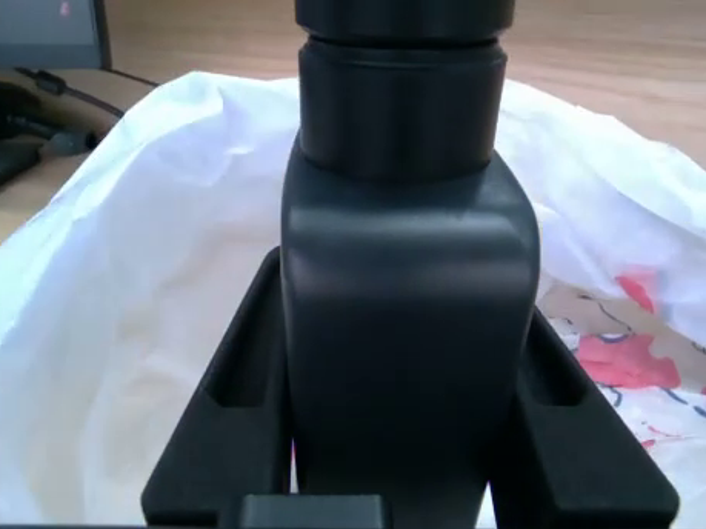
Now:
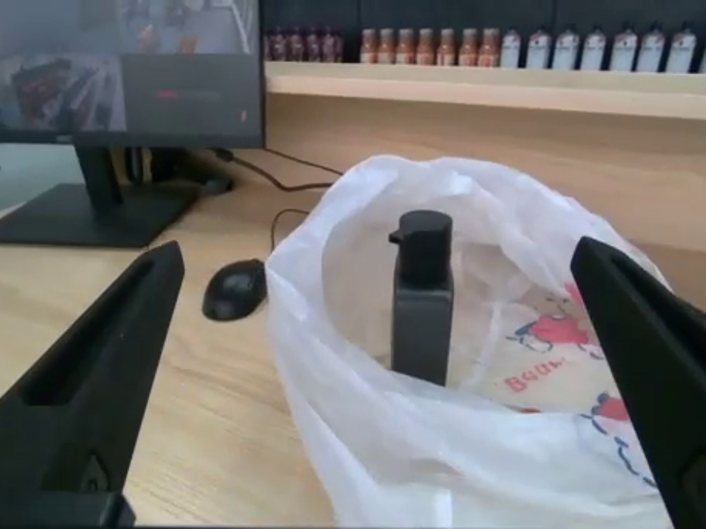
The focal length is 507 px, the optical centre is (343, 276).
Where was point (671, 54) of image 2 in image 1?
out of view
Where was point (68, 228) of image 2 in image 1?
out of view
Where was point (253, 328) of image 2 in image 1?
hidden
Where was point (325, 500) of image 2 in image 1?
out of view
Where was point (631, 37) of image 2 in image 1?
out of view
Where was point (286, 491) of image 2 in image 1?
out of view
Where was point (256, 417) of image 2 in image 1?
out of view
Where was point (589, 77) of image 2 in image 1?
out of view
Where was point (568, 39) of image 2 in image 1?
out of view
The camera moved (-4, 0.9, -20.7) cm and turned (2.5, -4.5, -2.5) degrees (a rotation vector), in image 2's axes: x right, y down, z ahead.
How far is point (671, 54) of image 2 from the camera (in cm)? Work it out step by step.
Match in image 1: out of view, so can't triangulate
Depth by eye ~ 158.1 cm
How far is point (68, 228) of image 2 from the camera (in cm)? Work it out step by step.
Match in image 1: out of view, so can't triangulate
Depth by eye ~ 61.3 cm
